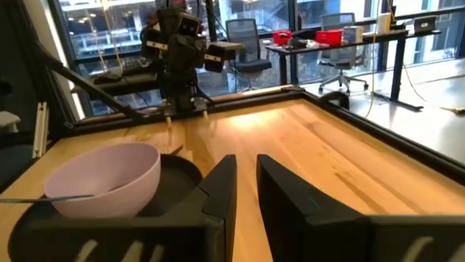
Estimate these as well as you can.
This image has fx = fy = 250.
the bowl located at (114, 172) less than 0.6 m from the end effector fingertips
yep

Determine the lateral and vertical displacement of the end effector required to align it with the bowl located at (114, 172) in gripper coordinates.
0.188 m left, 0.165 m down

